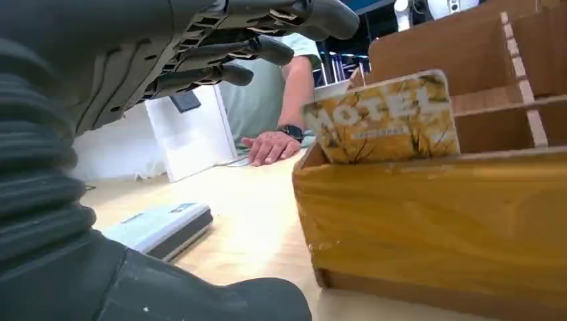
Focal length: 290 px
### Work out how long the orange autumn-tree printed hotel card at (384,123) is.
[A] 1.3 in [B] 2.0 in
[B]

